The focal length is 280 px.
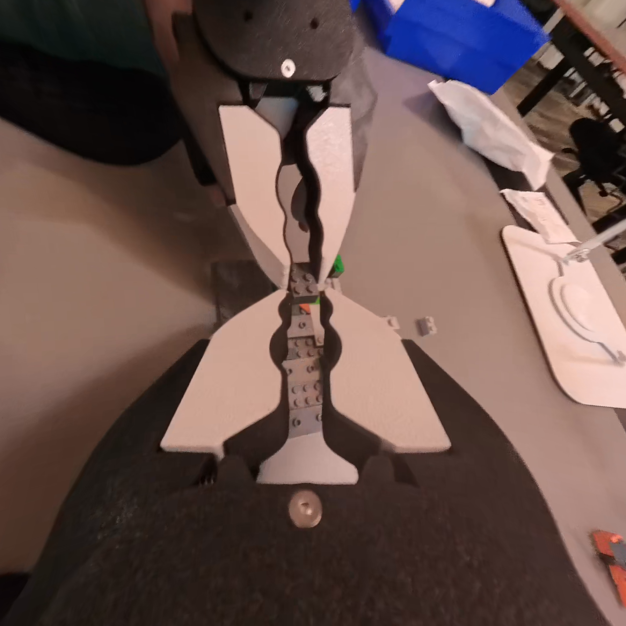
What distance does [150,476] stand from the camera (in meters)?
0.057

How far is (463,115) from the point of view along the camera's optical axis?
1.340 ft

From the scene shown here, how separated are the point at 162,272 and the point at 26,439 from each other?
0.113m

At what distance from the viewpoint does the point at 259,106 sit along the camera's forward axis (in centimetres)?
14.4

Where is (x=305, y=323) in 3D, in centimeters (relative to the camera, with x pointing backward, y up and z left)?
(-20.5, -0.8, 0.6)

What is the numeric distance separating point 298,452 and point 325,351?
0.099 meters

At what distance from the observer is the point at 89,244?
0.599 feet

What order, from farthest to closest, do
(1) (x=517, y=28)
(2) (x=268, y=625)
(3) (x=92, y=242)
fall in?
(1) (x=517, y=28), (3) (x=92, y=242), (2) (x=268, y=625)

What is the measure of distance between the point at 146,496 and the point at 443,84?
54.2cm

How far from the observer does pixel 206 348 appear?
0.296 feet

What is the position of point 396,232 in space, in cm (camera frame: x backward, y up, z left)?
(-29.8, 8.5, -8.8)

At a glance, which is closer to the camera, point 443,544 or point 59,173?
point 443,544

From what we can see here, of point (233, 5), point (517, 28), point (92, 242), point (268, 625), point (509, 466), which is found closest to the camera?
point (268, 625)

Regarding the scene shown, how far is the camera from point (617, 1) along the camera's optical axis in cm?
322.7

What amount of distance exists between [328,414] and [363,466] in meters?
0.016

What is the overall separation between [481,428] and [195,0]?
17.5 centimetres

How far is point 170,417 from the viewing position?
69 mm

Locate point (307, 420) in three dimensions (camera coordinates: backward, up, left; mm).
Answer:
(-180, -69, 4)

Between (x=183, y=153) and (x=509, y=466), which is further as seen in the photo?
(x=183, y=153)

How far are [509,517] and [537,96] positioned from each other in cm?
275.2

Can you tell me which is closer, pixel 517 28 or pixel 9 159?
pixel 9 159

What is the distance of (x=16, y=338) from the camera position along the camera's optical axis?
0.149 metres

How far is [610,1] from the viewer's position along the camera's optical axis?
3.249 m
